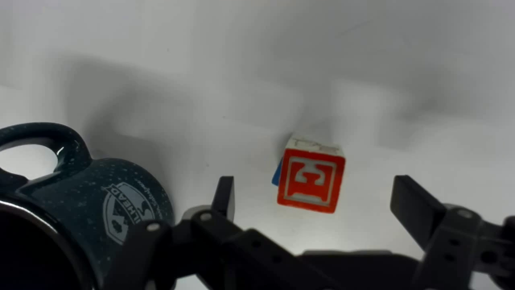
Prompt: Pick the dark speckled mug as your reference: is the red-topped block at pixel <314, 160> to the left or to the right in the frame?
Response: Right

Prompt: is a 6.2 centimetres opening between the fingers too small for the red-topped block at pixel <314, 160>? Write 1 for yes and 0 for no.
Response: 0

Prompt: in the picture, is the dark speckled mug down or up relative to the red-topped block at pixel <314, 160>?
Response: Down

